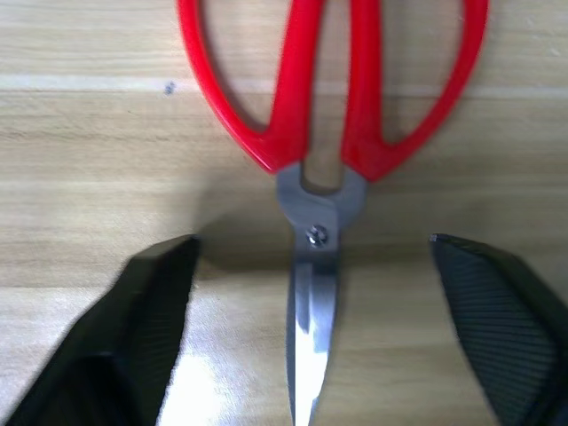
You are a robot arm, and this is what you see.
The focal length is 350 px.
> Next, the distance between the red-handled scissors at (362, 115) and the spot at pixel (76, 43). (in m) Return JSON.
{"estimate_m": 0.086}
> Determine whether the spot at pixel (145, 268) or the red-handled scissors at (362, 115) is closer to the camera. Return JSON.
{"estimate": "spot at pixel (145, 268)"}
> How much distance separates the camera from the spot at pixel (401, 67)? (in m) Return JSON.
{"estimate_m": 0.106}
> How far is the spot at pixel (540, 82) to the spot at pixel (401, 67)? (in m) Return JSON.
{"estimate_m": 0.046}
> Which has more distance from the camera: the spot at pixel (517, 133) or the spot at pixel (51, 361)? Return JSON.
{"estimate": "spot at pixel (517, 133)"}
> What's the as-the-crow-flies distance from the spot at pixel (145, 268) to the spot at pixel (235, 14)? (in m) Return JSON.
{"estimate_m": 0.077}
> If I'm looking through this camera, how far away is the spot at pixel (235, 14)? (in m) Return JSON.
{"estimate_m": 0.101}
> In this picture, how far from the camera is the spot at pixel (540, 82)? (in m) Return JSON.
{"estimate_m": 0.110}
